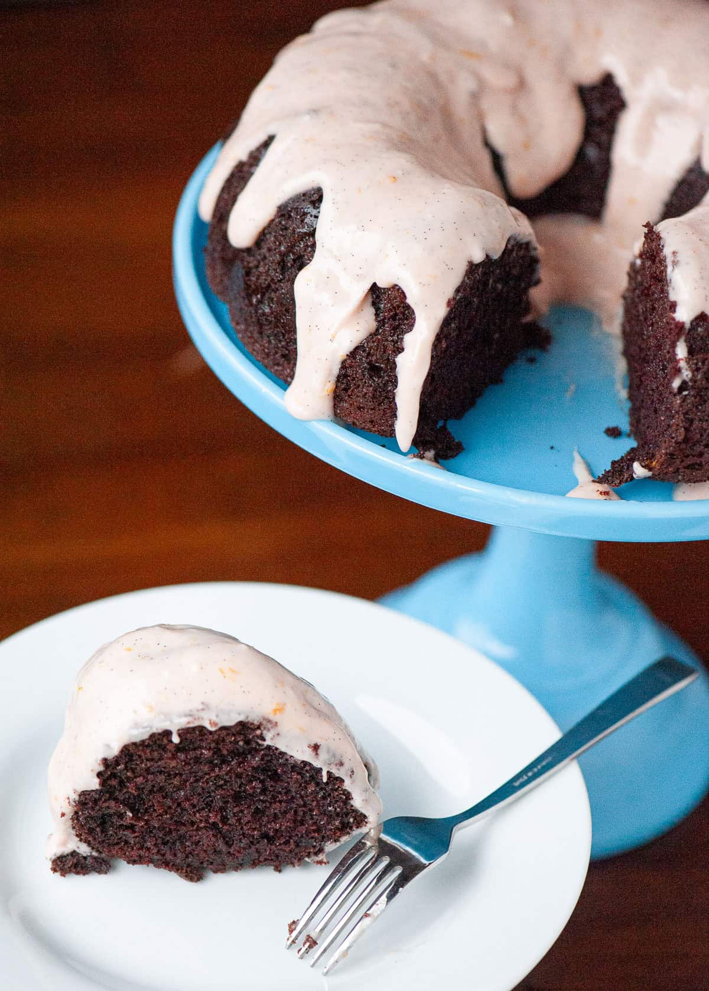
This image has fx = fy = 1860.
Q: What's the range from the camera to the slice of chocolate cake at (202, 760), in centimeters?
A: approx. 58.6 centimeters
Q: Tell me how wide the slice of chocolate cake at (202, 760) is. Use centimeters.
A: approx. 10.0 centimeters
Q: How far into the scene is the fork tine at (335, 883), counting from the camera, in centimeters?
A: approx. 58.3 centimeters
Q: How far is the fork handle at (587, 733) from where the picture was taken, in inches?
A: approx. 25.1 inches
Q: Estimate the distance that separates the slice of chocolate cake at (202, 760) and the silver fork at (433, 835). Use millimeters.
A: approx. 77 millimeters
